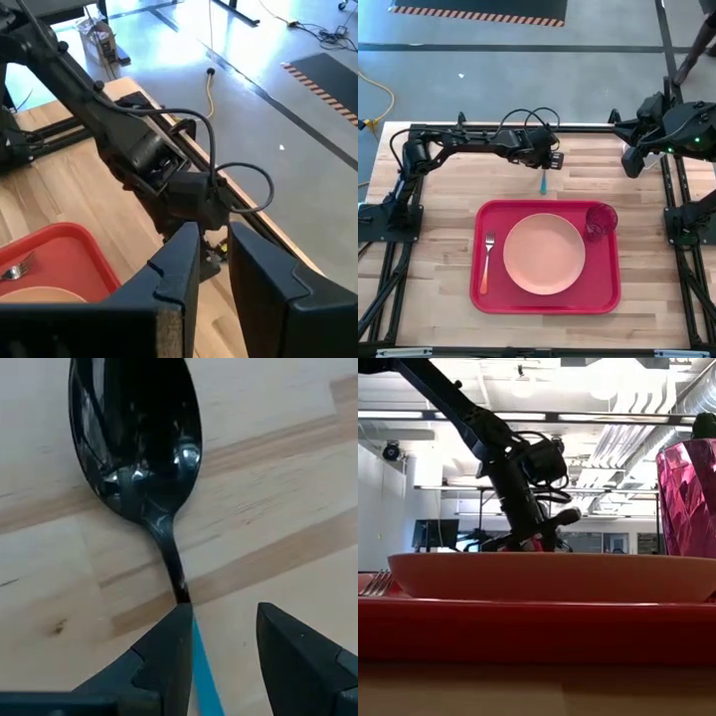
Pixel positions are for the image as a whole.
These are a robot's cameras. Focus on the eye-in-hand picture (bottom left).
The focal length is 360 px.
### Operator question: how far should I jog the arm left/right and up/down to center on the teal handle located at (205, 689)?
7 mm to the left, then 35 mm down.

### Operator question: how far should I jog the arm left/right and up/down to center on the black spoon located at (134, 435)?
30 mm to the left, then 54 mm up.

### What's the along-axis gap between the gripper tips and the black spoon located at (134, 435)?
23 mm.

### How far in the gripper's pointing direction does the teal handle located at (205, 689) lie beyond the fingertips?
11 mm.

